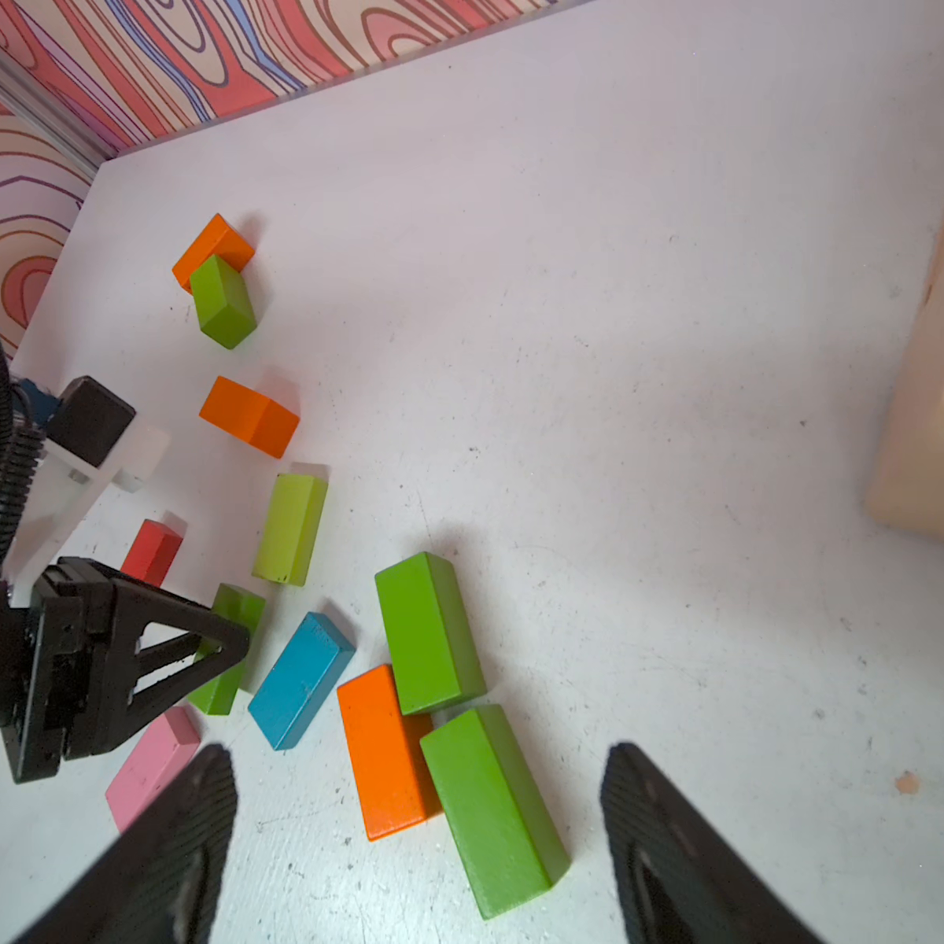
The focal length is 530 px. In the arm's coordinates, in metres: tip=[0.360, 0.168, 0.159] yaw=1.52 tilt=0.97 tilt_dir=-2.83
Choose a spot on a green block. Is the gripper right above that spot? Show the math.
Green block: at (514, 857)
Spot straight below the gripper: (588, 747)
Offset right in the picture ≈ -0.024 m
Offset up in the picture ≈ -0.033 m
Picture right, in the arm's axes = (cos(yaw), sin(yaw)) = (cos(1.52), sin(1.52)) = (0.051, 0.999)
Picture up, in the arm's axes = (-sin(yaw), cos(yaw)) = (-0.999, 0.051)
Move = offset right × picture right + offset up × picture up = -0.024 × (0.051, 0.999) + (-0.033) × (-0.999, 0.051) = (0.032, -0.026) m
New position = tip + move = (0.360, 0.168) + (0.032, -0.026) = (0.392, 0.142) m
Length of the move = √(0.032² + (-0.026)²) = 0.041 m
Lined up (within 0.02 m)? 0.041 ≥ 0.02, so no
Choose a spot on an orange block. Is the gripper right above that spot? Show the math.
Orange block: at (399, 798)
Spot straight below the gripper: (588, 747)
Offset right in the picture ≈ -0.073 m
Offset up in the picture ≈ -0.019 m
Picture right, in the arm's axes = (cos(yaw), sin(yaw)) = (cos(1.52), sin(1.52)) = (0.051, 0.999)
Picture up, in the arm's axes = (-sin(yaw), cos(yaw)) = (-0.999, 0.051)
Move = offset right × picture right + offset up × picture up = -0.073 × (0.051, 0.999) + (-0.019) × (-0.999, 0.051) = (0.015, -0.074) m
New position = tip + move = (0.360, 0.168) + (0.015, -0.074) = (0.375, 0.094) m
Length of the move = √(0.015² + (-0.074)²) = 0.076 m
Lined up (within 0.02 m)? 0.076 ≥ 0.02, so no
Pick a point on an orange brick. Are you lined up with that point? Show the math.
Orange brick: at (247, 414)
Spot straight below the gripper: (588, 747)
Offset right in the picture ≈ -0.185 m
Offset up in the picture ≈ 0.173 m
Picture right, in the arm's axes = (cos(yaw), sin(yaw)) = (cos(1.52), sin(1.52)) = (0.051, 0.999)
Picture up, in the arm's axes = (-sin(yaw), cos(yaw)) = (-0.999, 0.051)
Move = offset right × picture right + offset up × picture up = -0.185 × (0.051, 0.999) + 0.173 × (-0.999, 0.051) = (-0.182, -0.176) m
New position = tip + move = (0.360, 0.168) + (-0.182, -0.176) = (0.178, -0.008) m
Length of the move = √((-0.182)² + (-0.176)²) = 0.253 m
Lined up (within 0.02 m)? 0.253 ≥ 0.02, so no
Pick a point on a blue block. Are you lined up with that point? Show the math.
Blue block: at (294, 690)
Spot straight below the gripper: (588, 747)
Offset right in the picture ≈ -0.145 m
Offset up in the picture ≈ 0.022 m
Picture right, in the arm's axes = (cos(yaw), sin(yaw)) = (cos(1.52), sin(1.52)) = (0.051, 0.999)
Picture up, in the arm's axes = (-sin(yaw), cos(yaw)) = (-0.999, 0.051)
Move = offset right × picture right + offset up × picture up = -0.145 × (0.051, 0.999) + 0.022 × (-0.999, 0.051) = (-0.029, -0.144) m
New position = tip + move = (0.360, 0.168) + (-0.029, -0.144) = (0.331, 0.024) m
Length of the move = √((-0.029)² + (-0.144)²) = 0.147 m
Lined up (within 0.02 m)? 0.147 ≥ 0.02, so no
